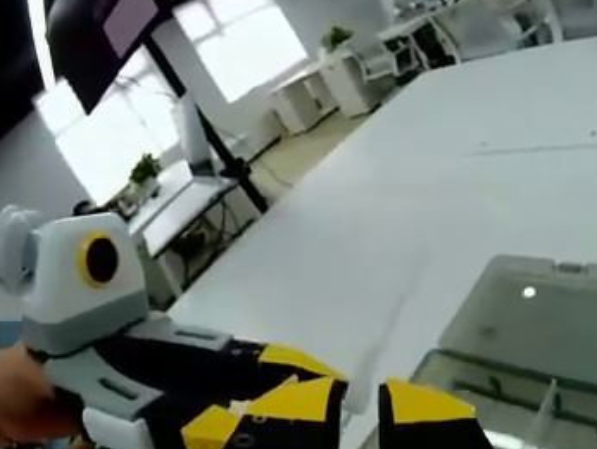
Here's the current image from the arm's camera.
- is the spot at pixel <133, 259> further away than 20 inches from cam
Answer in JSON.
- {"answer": false}
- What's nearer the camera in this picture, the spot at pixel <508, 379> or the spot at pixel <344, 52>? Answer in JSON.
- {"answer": "spot at pixel <508, 379>"}
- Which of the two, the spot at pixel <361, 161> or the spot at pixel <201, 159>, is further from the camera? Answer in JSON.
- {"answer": "spot at pixel <201, 159>"}
